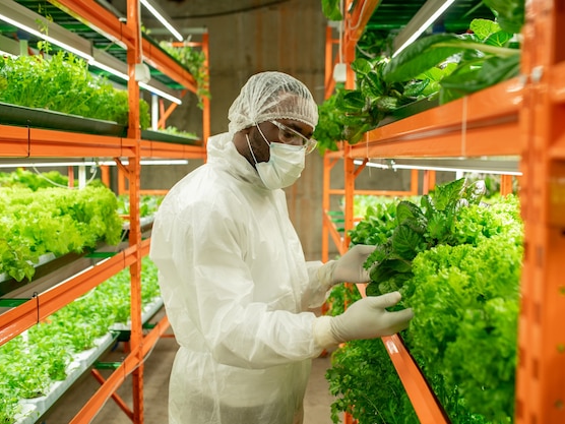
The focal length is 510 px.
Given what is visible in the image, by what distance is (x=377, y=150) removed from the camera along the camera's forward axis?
2067mm

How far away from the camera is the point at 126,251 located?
3.99 meters

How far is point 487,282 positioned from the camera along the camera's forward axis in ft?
3.95

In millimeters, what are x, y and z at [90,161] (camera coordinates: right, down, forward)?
(-1611, -428, 4310)

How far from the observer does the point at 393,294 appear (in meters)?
1.71

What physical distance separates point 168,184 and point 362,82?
7280mm

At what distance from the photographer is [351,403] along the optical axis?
2.45 m

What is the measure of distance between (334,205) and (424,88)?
7.12 meters

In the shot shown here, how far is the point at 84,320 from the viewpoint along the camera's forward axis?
13.7ft

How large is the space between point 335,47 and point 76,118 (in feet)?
21.8

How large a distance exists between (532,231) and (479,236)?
88 centimetres

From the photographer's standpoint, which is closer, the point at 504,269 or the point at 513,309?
the point at 513,309

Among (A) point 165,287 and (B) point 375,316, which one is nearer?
(B) point 375,316

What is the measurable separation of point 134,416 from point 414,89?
141 inches

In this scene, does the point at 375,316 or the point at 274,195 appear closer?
the point at 375,316

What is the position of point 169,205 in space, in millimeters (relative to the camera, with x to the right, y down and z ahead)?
(-536, -29, 2418)

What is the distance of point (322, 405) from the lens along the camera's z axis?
483cm

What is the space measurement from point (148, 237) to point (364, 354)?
3.31 m

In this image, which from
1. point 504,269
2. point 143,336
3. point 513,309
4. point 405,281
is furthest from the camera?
point 143,336

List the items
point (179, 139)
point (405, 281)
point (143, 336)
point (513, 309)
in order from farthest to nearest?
point (179, 139) → point (143, 336) → point (405, 281) → point (513, 309)

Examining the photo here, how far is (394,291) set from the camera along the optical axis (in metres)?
1.81

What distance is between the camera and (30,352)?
3369 millimetres

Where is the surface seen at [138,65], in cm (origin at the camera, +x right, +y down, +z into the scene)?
(-112, -114, 398)
